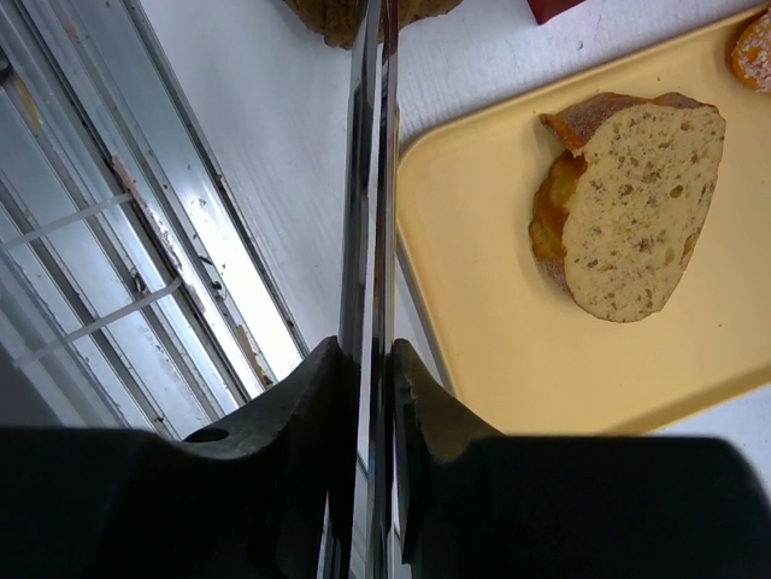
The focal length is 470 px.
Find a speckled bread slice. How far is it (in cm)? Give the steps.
Position in the image: (622, 202)
Edge pixels: (611, 319), (635, 98)
Span in pixels = √((635 − 611)² + (319 − 98)²) = 222 px
Actual span ≈ 11.2 cm
Distance from the camera = focal length × actual span ÷ span in pixels = 470 × 11.2 ÷ 222 = 23.7 cm
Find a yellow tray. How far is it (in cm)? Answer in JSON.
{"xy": [531, 362], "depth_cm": 28.4}
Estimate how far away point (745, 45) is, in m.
0.229
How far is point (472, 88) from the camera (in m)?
0.234
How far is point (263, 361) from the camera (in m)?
0.267
